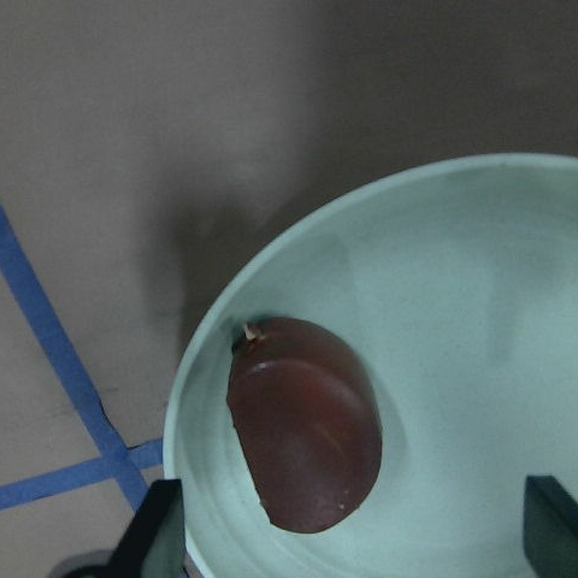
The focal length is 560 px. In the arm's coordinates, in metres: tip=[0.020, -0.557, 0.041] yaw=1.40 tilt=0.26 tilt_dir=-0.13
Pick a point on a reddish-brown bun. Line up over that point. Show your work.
Reddish-brown bun: at (305, 440)
Spot straight below the gripper: (349, 489)
Gap right in the image ≈ -0.013 m
Gap up in the image ≈ 0.017 m
Image right, in the arm's axes = (cos(yaw), sin(yaw)) = (cos(1.40), sin(1.40)) = (0.170, 0.985)
Image up, in the arm's axes = (-sin(yaw), cos(yaw)) = (-0.985, 0.170)
Move = gap right × image right + gap up × image up = -0.013 × (0.170, 0.985) + 0.017 × (-0.985, 0.170) = (-0.019, -0.010) m
Target = tip + move = (0.020, -0.557) + (-0.019, -0.010) = (0.001, -0.567) m
Length of the move = √((-0.019)² + (-0.010)²) = 0.021 m
Lined up already (within 0.02 m)? 0.021 ≥ 0.02, so no
